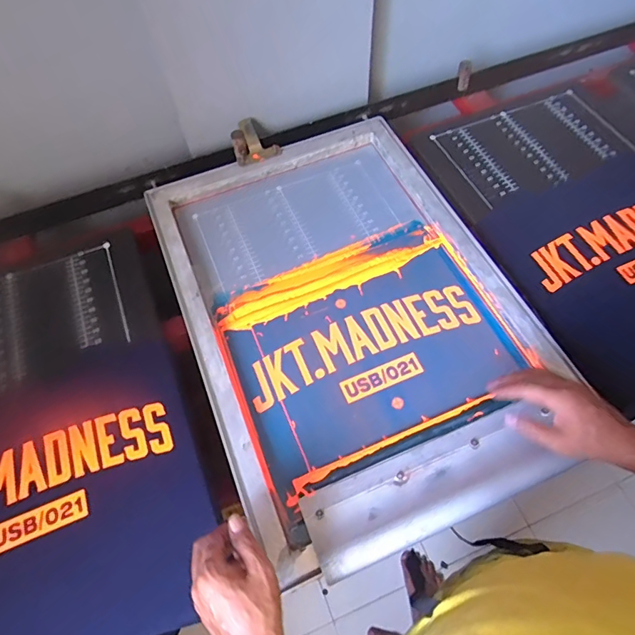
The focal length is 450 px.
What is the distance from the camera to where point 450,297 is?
691mm

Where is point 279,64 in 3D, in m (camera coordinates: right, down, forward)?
(-0.071, -0.471, 0.845)

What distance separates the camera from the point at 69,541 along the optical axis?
0.56 m

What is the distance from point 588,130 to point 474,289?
0.42 m

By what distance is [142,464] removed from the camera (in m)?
0.59

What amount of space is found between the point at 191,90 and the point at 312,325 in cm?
51.1

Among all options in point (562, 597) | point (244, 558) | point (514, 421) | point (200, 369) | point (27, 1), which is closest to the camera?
point (562, 597)

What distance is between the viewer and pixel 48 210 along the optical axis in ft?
2.69

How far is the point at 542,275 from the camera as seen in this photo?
0.71 meters

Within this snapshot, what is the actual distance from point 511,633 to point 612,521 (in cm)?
108.6

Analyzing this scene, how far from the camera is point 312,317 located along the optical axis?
2.248ft

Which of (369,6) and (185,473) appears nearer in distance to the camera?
(185,473)

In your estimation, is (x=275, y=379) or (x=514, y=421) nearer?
(x=514, y=421)

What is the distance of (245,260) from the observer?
2.439 ft

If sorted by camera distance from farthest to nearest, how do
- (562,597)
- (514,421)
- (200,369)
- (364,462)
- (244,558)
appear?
(200,369), (364,462), (514,421), (244,558), (562,597)

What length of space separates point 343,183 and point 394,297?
0.826 feet

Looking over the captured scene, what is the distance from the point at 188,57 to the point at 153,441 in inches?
26.02

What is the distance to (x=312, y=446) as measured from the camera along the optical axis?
596mm

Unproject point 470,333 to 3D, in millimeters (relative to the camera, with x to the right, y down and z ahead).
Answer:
(224, 23, 663)

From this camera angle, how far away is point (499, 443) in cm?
54.7

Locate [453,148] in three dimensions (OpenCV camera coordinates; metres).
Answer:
(0.258, -0.322, 0.862)

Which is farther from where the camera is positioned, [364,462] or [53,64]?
[53,64]

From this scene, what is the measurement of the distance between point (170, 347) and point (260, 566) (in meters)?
0.35
